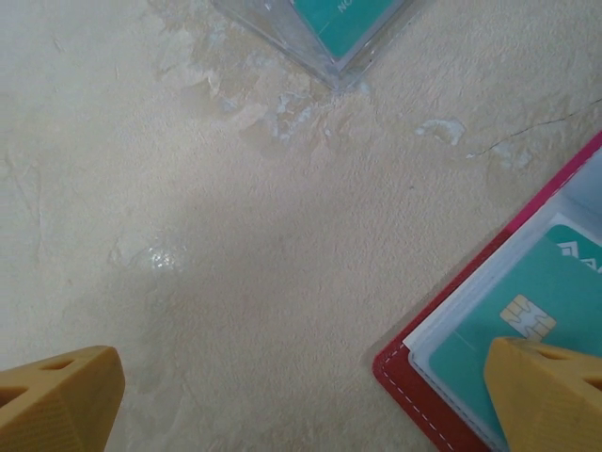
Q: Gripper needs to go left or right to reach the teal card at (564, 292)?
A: Right, judging by the image.
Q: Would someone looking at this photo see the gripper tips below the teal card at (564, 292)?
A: Yes.
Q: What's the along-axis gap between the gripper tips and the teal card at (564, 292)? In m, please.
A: The teal card at (564, 292): 0.008m.
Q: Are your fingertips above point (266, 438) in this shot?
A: Yes.
